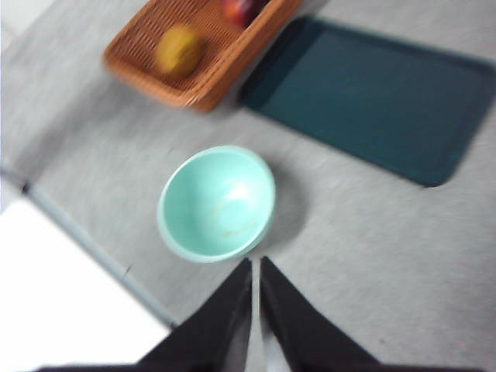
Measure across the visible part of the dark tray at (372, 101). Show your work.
True size ≈ 26.9 cm
Edge pixels: (273, 45), (476, 133)
Size in the image = √((476 − 273)² + (133 − 45)²) = 221 px
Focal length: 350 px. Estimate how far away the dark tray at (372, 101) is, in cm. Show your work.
Distance = focal length × true size / size in the image = 350 × 26.9 / 221 = 42.6 cm
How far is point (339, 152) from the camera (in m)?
0.386
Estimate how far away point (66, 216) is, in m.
0.455
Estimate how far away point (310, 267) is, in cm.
34.3
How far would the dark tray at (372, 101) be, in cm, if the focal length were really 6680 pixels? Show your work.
Distance = focal length × true size / size in the image = 6680 × 26.9 / 221 = 813.1 cm
